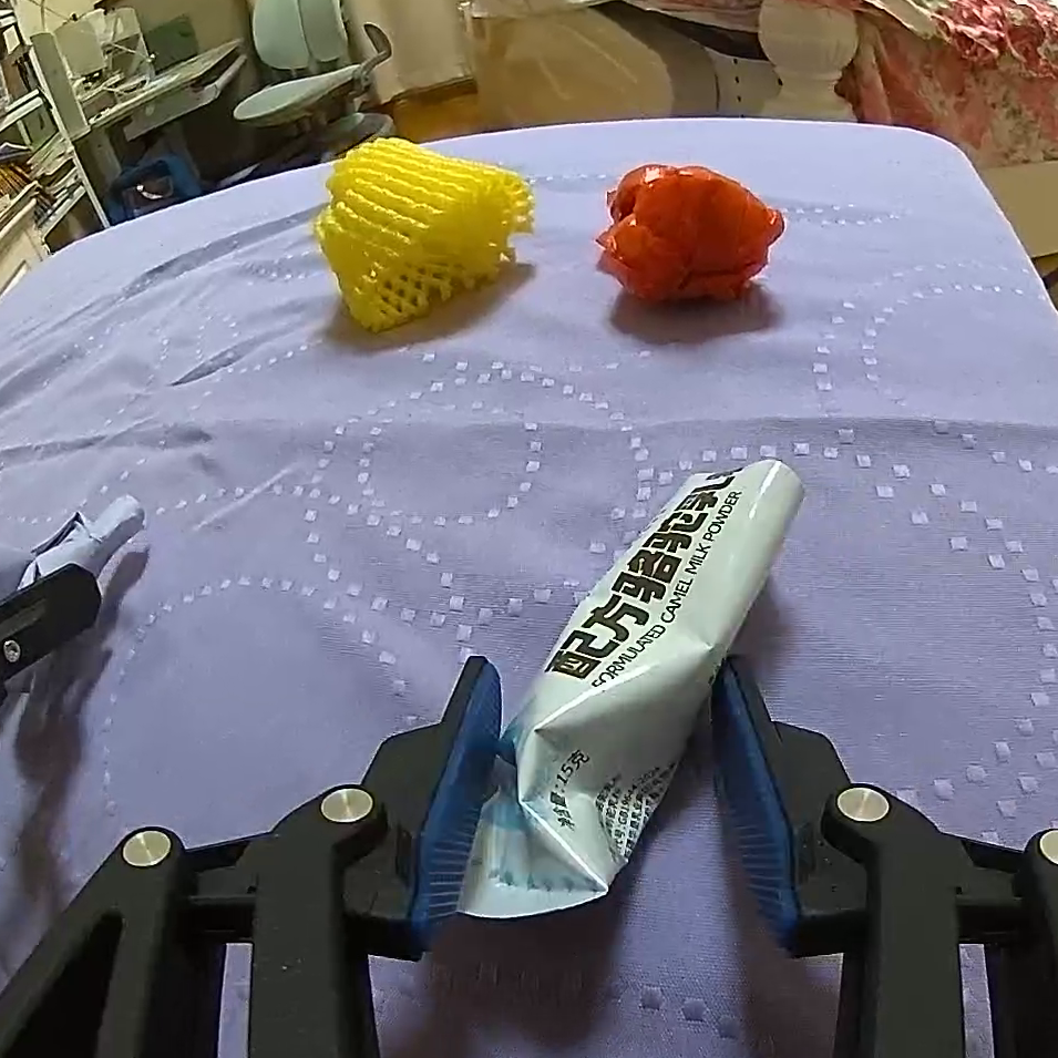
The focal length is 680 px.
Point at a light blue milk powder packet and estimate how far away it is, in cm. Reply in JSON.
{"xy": [663, 636], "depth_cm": 10.6}
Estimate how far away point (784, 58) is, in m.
0.506
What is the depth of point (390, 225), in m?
0.211
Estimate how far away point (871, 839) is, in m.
0.068
